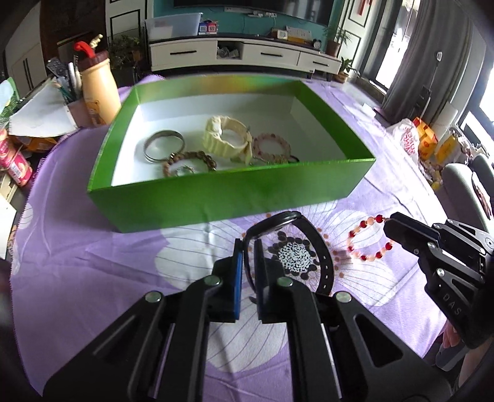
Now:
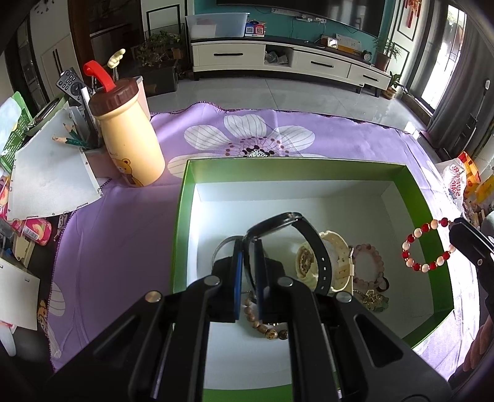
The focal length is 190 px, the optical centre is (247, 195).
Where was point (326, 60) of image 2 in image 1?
[275, 50]
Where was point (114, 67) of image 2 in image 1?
[93, 47]
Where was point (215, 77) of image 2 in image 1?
[172, 75]
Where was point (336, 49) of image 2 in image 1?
[286, 40]
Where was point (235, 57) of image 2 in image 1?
[189, 54]
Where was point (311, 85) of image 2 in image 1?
[261, 75]
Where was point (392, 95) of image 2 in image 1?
[345, 78]
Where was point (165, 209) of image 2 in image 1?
hidden
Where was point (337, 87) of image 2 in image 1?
[288, 75]
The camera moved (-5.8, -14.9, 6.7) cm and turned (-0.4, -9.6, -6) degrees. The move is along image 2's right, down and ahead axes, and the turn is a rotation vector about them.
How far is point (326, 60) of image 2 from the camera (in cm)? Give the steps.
Match in image 1: (275, 50)
Lens distortion: too large to triangulate
Estimated depth ≈ 127.1 cm
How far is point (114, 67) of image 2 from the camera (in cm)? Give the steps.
Match in image 1: (93, 47)
Lens distortion: too large to triangulate
Estimated depth ≈ 15.6 cm
